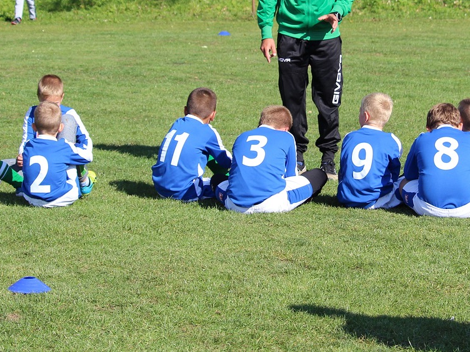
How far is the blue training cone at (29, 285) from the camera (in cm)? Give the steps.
Opposite edges: (8, 290), (49, 287)
Actual size ≈ 21.2 cm
Size in pixels = √((49 - 8)² + (290 - 287)²) = 41 px
Focal length ≈ 1710 px
Depth = focal length · actual size / size in pixels = 1710 · 21.2 / 41 = 884.2 cm
